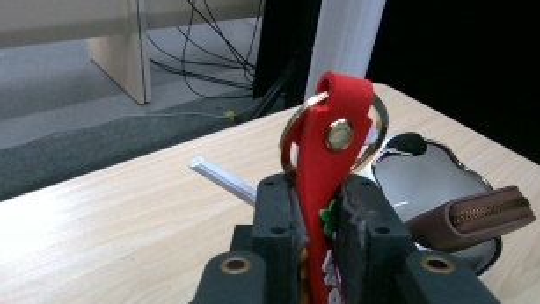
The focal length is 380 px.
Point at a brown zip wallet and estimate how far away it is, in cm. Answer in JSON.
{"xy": [481, 217], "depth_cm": 23.3}
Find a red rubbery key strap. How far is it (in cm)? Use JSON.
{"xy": [324, 164], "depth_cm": 10.0}
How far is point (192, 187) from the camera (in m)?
0.394
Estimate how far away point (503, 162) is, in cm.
52.3
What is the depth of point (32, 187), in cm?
124.9
